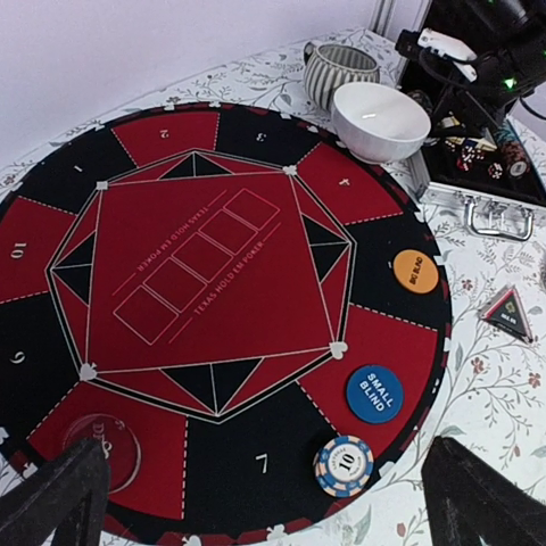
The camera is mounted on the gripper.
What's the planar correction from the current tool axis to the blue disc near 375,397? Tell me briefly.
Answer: It's 8.7 cm right and 13.0 cm down.
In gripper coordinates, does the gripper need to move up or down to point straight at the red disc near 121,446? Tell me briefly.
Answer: The gripper should go down.
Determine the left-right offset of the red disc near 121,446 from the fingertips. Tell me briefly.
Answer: 10.4 cm left or so.
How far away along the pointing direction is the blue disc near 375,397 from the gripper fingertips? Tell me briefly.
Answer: The blue disc near 375,397: 15.4 cm.
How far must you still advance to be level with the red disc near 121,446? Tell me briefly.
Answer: 10.5 cm along the approach axis.
